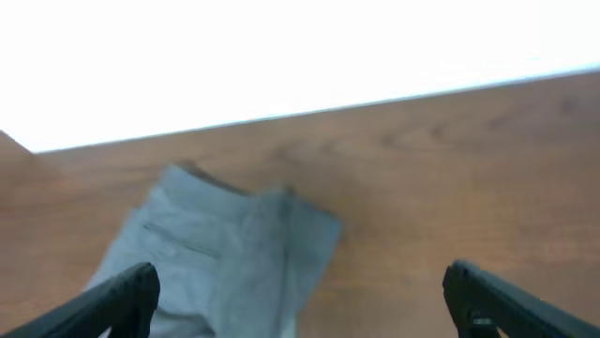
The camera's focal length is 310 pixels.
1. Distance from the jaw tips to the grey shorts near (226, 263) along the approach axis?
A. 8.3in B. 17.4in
A. 8.3in
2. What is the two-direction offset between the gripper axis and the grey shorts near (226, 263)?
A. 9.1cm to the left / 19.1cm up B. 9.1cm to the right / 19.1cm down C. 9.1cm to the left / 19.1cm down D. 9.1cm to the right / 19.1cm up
C. 9.1cm to the left / 19.1cm down
